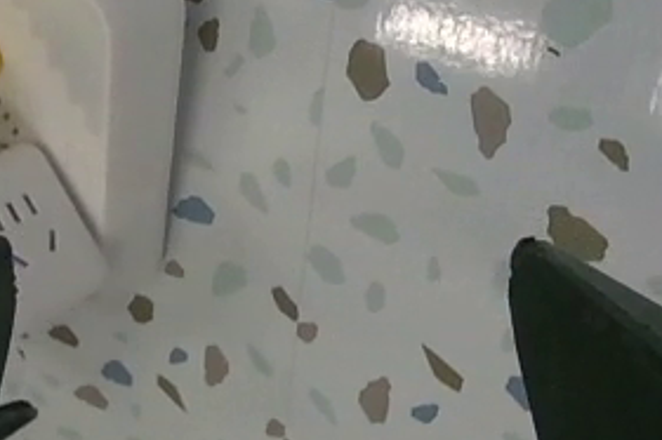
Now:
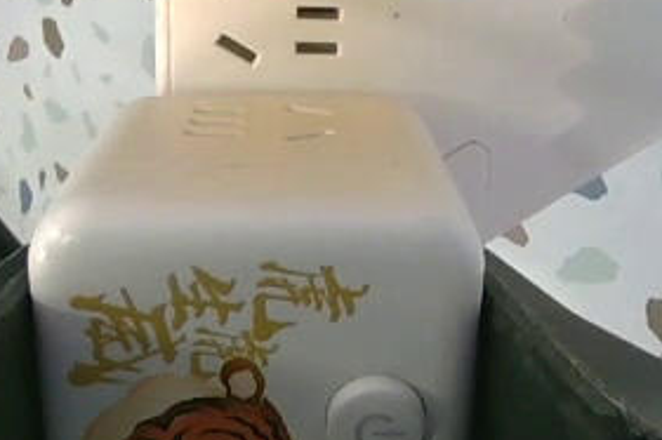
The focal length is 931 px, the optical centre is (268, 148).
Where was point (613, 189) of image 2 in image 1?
[217, 211]
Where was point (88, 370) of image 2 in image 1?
moved
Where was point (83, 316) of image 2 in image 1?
moved
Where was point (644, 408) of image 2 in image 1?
on the gripper
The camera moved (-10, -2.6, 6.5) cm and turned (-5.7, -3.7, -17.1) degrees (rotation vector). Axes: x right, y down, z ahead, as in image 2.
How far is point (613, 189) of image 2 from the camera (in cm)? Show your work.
Same point in image 1: (217, 211)
Lens distortion: small
With the camera's turn undone = (217, 211) rotated by (5.7, 3.7, 17.1) degrees = (274, 111)
Parallax in x = 274 - 613 = -339 px
Pixels from centre = 274 - 268 = 6 px
Depth = (focal length × move right - pixels from centre × move ahead) / parallax = (931 × (-10) - 6 × 6.5) / (-339) = (-9310 - 39) / (-339) = -9349 / (-339) = 27.6 cm
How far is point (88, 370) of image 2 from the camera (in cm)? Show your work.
Same point in image 1: it moved, so can't triangulate
Depth ≈ 11.3 cm
